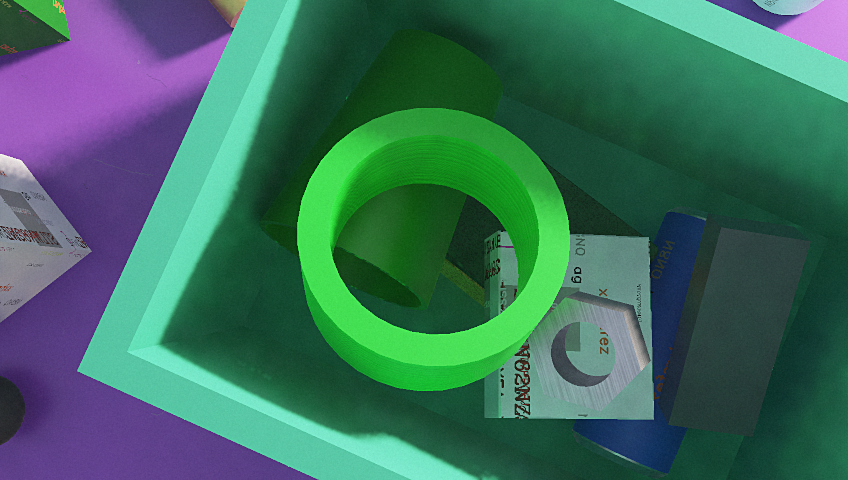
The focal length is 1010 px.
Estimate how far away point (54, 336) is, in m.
0.56
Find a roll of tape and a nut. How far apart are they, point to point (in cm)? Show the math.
Roll of tape: pixel (452, 164), depth ~ 39.8 cm
Nut: pixel (558, 364), depth ~ 38.7 cm
Difference in the image plane ~ 8.7 cm
Depth difference = 39.8 - 38.7 = 1.1 cm
Straight-line distance = sqrt(difference in the image plane**2 + depth difference**2) = sqrt(8.7**2 + 1.1**2) = 8.8 cm
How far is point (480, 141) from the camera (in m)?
0.38
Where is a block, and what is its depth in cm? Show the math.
Pixel: (732, 324)
Edges: (706, 429), (760, 221)
Size in the image = sqrt((760 - 706)**2 + (429 - 221)**2) = 215 px
Real size ~ 10.2 cm
Depth = focal length * real size / size in the image = 1010 * 10.2 / 215 = 47.9 cm
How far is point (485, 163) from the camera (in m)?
0.39
